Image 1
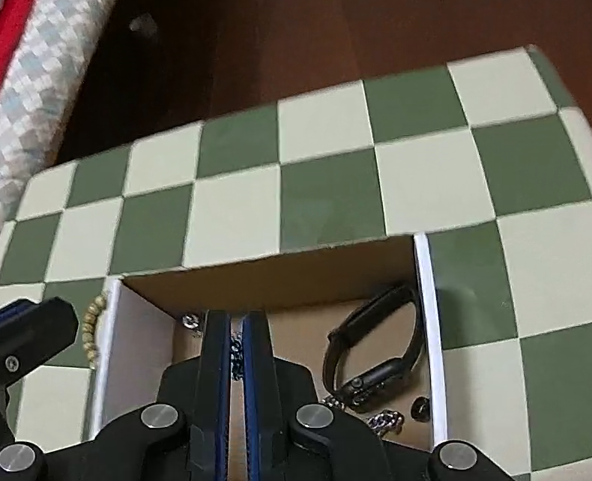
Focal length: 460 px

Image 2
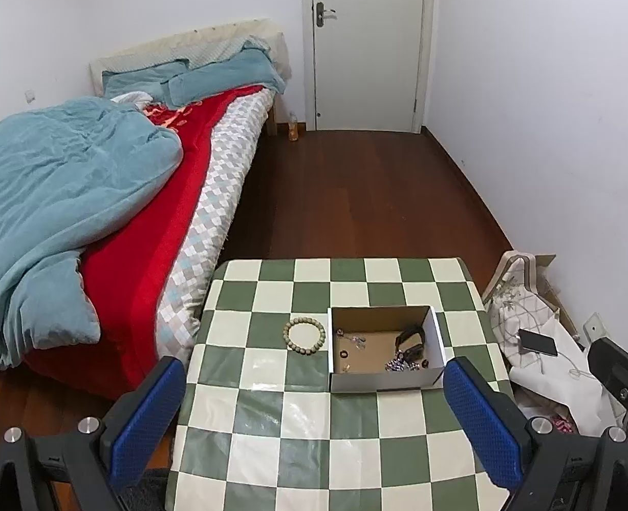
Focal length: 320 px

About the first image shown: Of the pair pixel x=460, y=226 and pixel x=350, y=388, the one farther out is pixel x=460, y=226.
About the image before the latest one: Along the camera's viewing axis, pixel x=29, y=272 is 39.1 centimetres out.
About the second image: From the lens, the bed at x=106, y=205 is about 66.3 centimetres away.
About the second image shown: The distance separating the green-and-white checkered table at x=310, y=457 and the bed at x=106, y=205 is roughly 72.4 centimetres.
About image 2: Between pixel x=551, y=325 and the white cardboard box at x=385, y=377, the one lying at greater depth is pixel x=551, y=325.
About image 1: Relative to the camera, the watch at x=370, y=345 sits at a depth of 27.3 centimetres.
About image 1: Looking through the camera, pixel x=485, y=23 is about 95.8 centimetres away.
